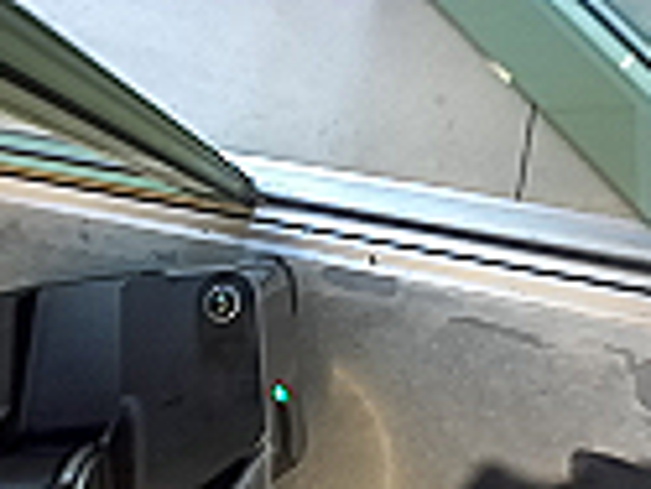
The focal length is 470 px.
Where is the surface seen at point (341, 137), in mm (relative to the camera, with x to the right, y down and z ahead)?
(32, -220, 962)

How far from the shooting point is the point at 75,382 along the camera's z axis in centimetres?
78.0

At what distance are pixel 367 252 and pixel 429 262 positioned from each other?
127 millimetres

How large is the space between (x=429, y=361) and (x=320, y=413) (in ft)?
0.801

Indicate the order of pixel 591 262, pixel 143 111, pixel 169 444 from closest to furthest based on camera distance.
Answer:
1. pixel 143 111
2. pixel 169 444
3. pixel 591 262

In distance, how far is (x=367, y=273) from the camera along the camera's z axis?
95.2 centimetres

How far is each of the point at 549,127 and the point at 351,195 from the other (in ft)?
1.355

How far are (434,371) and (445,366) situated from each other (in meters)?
0.023

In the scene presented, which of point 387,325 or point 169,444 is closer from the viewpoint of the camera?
point 169,444

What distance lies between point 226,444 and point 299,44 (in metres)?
0.778

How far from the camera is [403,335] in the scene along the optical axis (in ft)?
3.054

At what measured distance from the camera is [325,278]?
0.967 meters

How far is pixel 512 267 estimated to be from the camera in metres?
0.895

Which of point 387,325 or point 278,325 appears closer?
point 278,325

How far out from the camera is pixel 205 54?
1.020 m

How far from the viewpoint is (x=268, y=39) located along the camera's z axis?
3.277 feet

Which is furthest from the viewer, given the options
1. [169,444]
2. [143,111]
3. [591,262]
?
[591,262]

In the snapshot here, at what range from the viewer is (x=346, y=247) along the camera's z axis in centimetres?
95.8

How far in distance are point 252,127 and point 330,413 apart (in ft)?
2.007

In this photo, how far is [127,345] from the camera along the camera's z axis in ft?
2.482

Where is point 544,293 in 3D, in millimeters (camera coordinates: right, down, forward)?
(424, 96, 884)

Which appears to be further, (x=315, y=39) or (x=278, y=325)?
(x=315, y=39)

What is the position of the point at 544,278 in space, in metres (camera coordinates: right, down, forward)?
(0.425, 0.066, 0.885)
